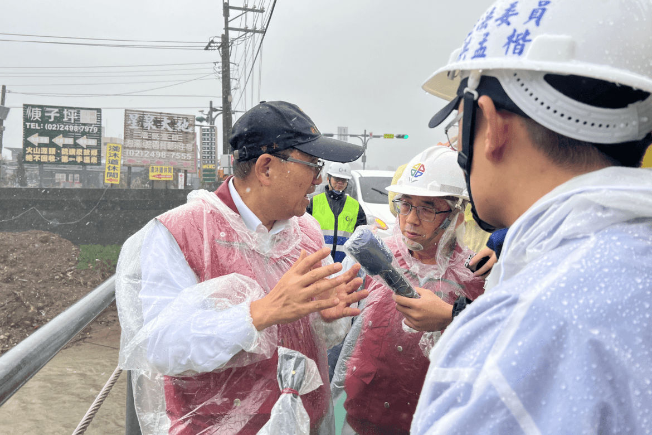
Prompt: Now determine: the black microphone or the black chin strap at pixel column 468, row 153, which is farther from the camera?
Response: The black microphone, it's more distant.

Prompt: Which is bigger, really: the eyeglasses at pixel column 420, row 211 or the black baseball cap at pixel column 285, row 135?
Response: The black baseball cap.

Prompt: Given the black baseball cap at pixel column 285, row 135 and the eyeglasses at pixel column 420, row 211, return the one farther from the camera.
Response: The eyeglasses lies farther out.

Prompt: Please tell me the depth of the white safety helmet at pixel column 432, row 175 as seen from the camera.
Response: 5.1 ft.

